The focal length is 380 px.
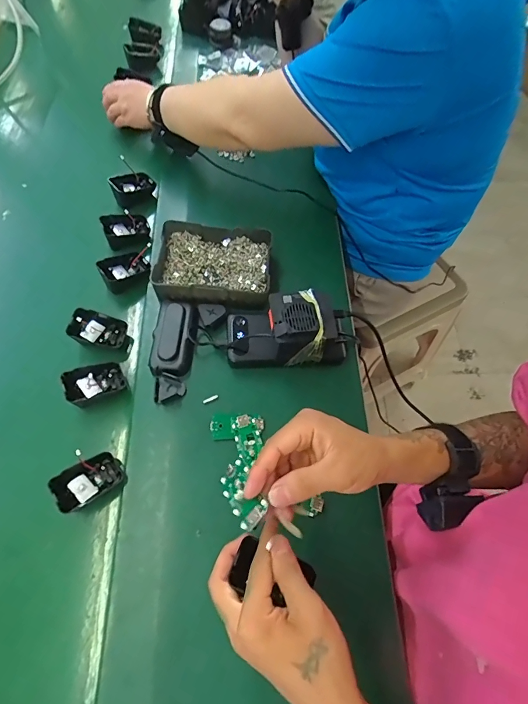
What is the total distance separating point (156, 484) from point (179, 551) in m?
0.076

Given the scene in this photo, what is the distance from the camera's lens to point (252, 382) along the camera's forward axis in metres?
0.496

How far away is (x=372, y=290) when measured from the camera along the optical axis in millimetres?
720

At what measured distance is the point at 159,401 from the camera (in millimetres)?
477

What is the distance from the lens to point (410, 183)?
1.891 feet

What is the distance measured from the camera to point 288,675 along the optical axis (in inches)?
10.35

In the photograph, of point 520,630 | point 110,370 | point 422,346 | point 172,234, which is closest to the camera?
point 520,630

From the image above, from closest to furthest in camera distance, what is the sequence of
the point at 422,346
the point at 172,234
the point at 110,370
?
the point at 110,370 → the point at 172,234 → the point at 422,346

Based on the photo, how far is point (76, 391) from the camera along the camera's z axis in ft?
1.510

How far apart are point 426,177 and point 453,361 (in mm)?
906

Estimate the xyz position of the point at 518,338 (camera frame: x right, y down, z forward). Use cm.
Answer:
(98.1, -5.0, 146.6)

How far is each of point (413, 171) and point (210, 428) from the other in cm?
46.8

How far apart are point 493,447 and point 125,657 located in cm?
42.1

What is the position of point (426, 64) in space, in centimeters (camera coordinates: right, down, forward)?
(18.8, -33.2, 44.0)

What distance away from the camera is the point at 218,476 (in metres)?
0.449

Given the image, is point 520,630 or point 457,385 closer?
point 520,630

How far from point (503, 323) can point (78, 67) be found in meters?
1.731

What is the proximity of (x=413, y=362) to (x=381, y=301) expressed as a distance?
26.69 inches

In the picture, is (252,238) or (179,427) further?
(252,238)

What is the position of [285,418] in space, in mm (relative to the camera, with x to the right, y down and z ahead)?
(27, 84, 480)

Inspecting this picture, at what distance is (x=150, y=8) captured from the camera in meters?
1.060

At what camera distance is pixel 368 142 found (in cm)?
52.9
